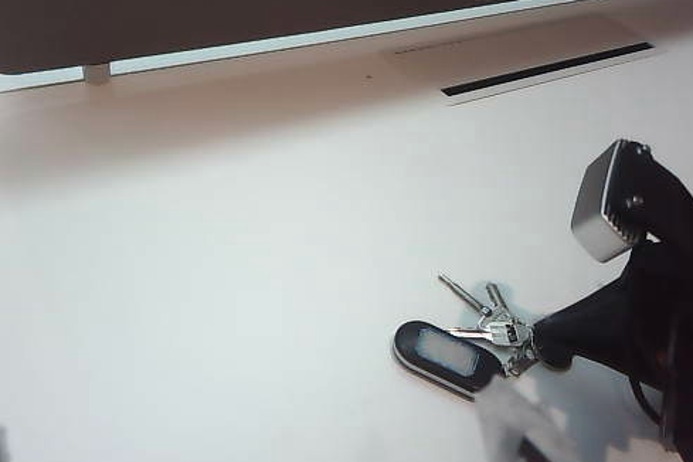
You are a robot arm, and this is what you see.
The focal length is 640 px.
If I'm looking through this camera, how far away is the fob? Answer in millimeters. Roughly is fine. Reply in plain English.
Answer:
The picture puts the fob at a depth of 390 millimeters.
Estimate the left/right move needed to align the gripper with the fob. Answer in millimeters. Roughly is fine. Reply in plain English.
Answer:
The lateral move that lines the hand up with the fob is 96 millimeters to the right.
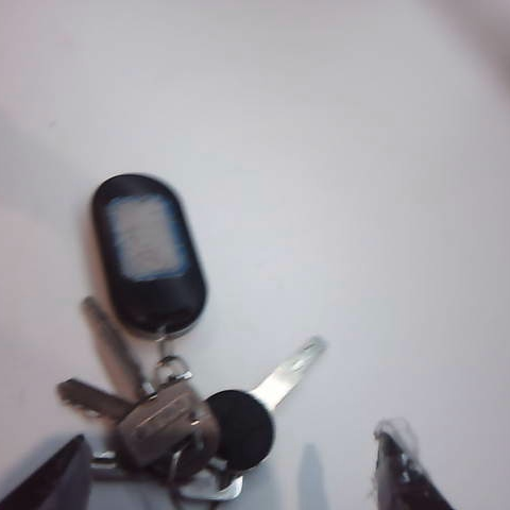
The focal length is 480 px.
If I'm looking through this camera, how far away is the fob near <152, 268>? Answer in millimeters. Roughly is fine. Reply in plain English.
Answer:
The picture puts the fob near <152, 268> at a depth of 177 millimeters.
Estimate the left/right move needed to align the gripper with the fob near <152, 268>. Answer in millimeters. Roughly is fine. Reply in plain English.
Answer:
The lateral move that lines the hand up with the fob near <152, 268> is 41 millimeters to the left.
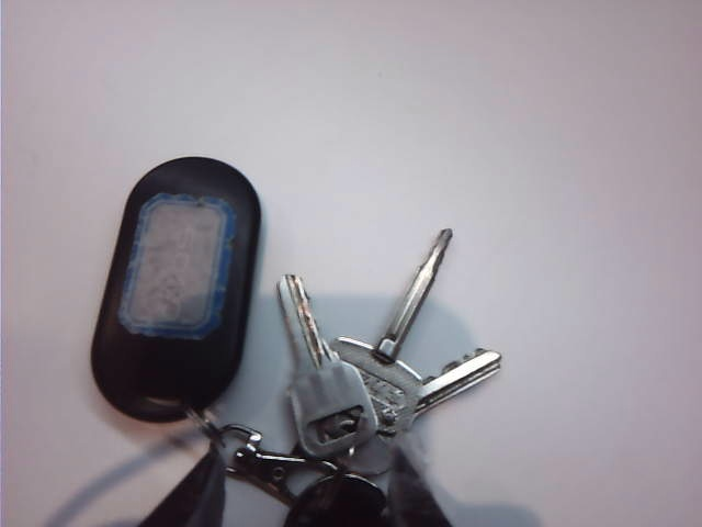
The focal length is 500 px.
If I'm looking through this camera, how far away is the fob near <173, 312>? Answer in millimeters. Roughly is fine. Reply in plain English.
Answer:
The picture puts the fob near <173, 312> at a depth of 120 millimeters.
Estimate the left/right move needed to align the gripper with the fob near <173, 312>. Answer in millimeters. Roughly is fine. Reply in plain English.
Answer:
The lateral move that lines the hand up with the fob near <173, 312> is 36 millimeters to the left.
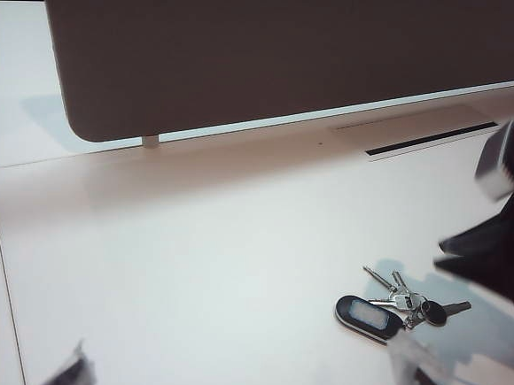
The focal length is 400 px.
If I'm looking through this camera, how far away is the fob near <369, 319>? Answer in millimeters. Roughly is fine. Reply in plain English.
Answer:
The picture puts the fob near <369, 319> at a depth of 390 millimeters.
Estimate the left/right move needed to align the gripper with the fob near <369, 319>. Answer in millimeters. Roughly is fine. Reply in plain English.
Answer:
The lateral move that lines the hand up with the fob near <369, 319> is 92 millimeters to the right.
